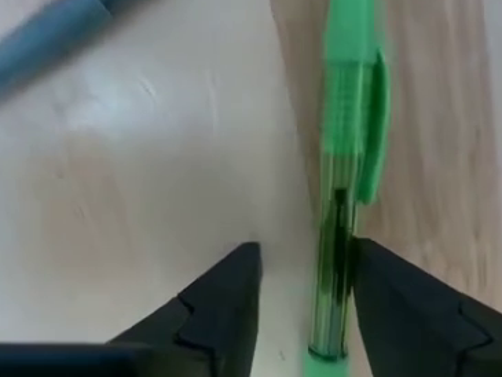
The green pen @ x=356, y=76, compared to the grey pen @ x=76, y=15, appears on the right side in the image.
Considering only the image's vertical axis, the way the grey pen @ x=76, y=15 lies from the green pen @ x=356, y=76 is up.
